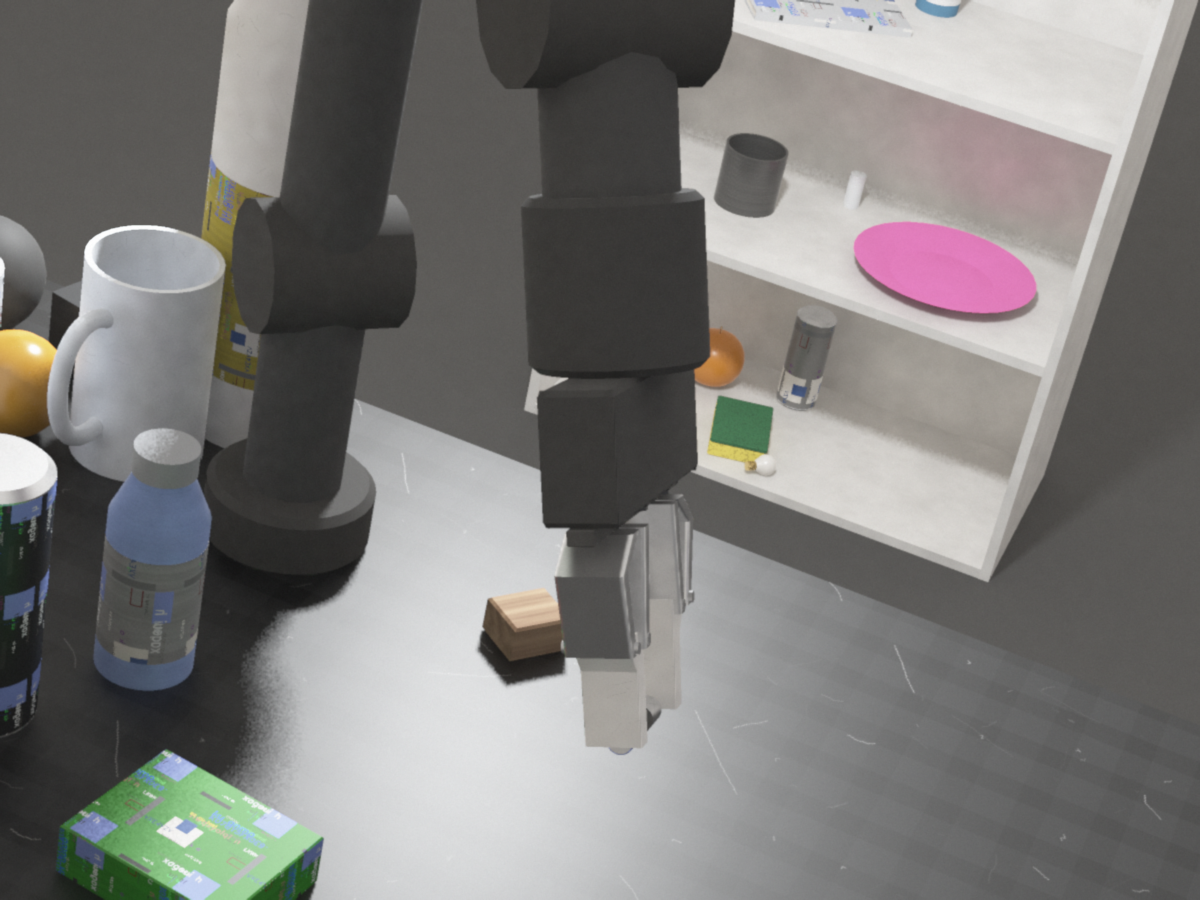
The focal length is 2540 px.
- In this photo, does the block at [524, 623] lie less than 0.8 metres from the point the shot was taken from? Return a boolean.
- false
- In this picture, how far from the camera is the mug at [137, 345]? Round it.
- Approximately 1.3 metres.
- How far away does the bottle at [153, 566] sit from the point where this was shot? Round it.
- Roughly 1.1 metres.
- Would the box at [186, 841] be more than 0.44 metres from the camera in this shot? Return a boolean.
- true
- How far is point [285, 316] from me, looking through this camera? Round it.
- 1.2 metres.
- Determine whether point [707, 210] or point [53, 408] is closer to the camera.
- point [53, 408]
